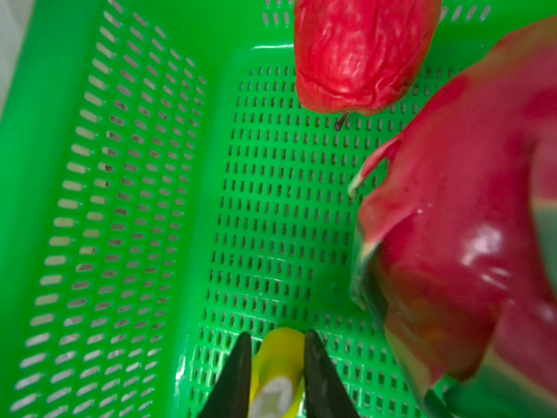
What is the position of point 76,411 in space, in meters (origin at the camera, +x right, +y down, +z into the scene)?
(-0.096, 0.090, 0.118)

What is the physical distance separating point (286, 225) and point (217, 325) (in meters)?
0.07

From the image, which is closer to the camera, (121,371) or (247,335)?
(247,335)

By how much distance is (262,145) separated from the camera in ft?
0.55

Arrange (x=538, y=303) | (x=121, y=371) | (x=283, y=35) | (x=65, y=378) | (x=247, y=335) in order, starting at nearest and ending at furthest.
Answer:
(x=538, y=303) → (x=247, y=335) → (x=65, y=378) → (x=121, y=371) → (x=283, y=35)

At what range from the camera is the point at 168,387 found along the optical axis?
16.1cm

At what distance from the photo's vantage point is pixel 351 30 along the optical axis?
10.3 centimetres

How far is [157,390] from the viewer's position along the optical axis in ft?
0.51

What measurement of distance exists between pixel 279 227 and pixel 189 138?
8.0cm

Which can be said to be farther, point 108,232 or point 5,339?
point 108,232

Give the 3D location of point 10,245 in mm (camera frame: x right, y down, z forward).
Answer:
(-97, 12, 88)

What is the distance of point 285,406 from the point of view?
0.09 metres

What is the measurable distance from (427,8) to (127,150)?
0.493 ft

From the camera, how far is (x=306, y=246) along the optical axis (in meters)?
0.16

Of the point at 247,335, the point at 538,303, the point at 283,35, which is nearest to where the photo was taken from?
the point at 538,303

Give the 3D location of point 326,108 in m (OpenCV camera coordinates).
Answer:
(0.024, -0.048, 0.124)

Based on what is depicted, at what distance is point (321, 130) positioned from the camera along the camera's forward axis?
162 millimetres

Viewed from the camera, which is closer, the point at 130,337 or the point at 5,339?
the point at 5,339

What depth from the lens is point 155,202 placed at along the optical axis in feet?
0.47

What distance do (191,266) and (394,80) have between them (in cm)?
15.6

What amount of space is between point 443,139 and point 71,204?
5.56 inches

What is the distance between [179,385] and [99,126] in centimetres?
15.2

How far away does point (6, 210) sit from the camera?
87mm
